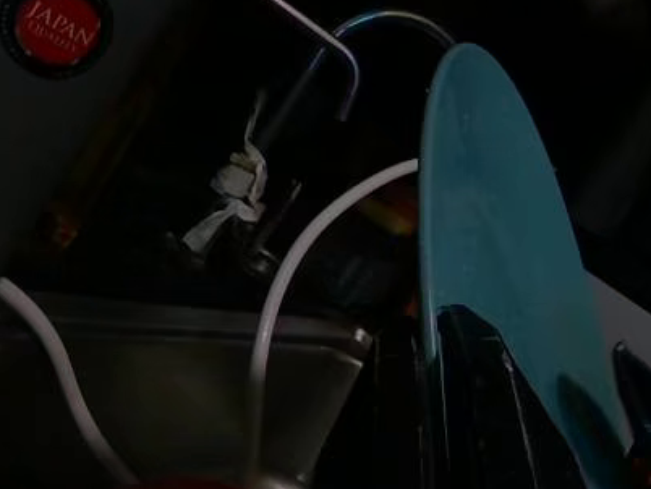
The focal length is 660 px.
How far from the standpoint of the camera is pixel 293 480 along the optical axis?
68.6 centimetres

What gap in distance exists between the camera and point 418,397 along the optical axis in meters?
0.09

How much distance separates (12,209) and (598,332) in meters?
0.28

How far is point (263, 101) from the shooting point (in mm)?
546

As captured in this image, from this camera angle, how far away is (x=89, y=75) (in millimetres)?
310

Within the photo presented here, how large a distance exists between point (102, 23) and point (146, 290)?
0.879 feet

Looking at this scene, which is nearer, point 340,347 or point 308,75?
point 308,75

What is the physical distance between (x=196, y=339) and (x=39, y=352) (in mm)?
152

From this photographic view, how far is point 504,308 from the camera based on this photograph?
19.1cm

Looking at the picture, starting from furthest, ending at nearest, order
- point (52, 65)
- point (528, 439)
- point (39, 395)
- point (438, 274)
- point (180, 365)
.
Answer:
1. point (180, 365)
2. point (39, 395)
3. point (52, 65)
4. point (438, 274)
5. point (528, 439)

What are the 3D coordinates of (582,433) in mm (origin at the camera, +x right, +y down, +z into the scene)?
(92, 68, 231)

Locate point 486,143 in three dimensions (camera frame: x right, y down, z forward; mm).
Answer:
(48, -30, 191)

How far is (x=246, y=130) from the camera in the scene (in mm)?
549

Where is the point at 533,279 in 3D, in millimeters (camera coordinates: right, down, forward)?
(68, 12, 211)

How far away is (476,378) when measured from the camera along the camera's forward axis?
0.272 ft

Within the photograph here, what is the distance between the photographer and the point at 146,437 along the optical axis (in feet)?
1.69

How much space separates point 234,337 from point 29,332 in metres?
0.20

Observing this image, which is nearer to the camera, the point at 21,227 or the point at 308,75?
the point at 21,227

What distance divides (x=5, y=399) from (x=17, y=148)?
17.5cm

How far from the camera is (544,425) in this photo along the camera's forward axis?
0.08 metres

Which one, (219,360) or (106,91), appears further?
(219,360)

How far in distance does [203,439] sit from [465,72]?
1.534ft

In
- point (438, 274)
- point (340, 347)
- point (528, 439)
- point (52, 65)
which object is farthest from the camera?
point (340, 347)
